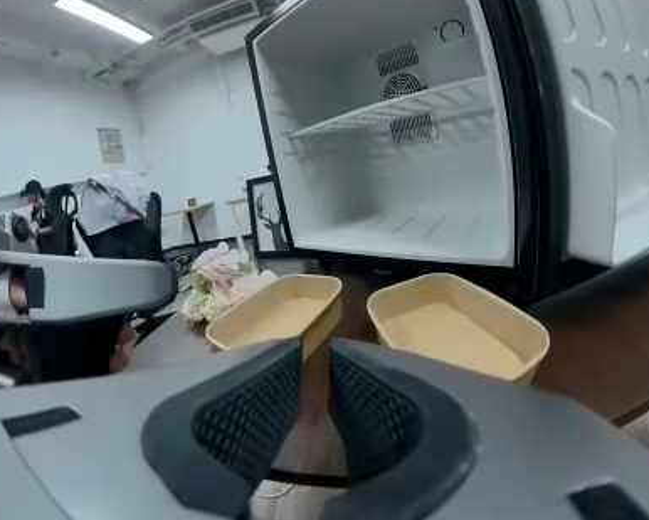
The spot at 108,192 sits 105.0 cm from the camera.
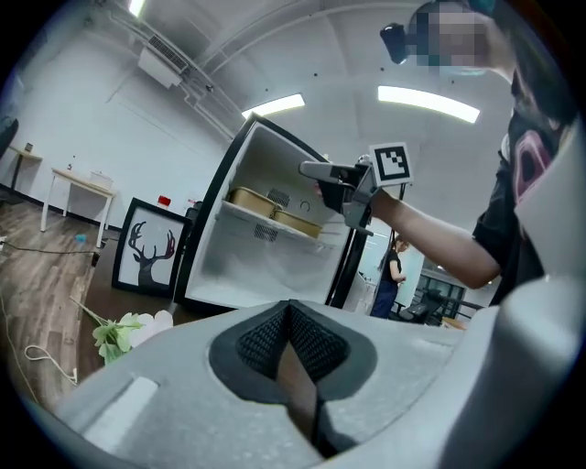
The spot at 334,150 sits 336.5 cm from the camera.
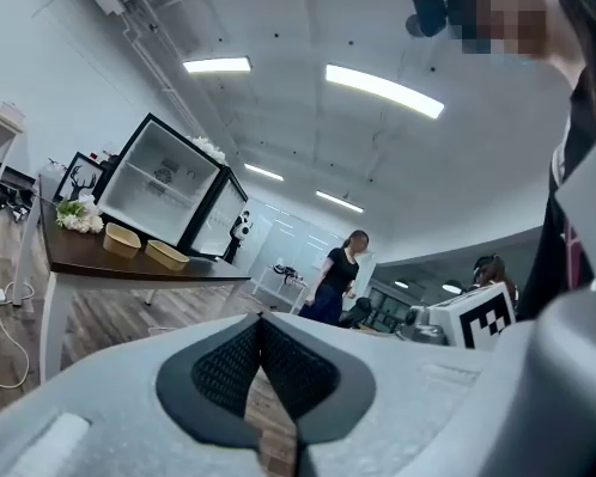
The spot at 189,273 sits 64.1 cm from the camera.
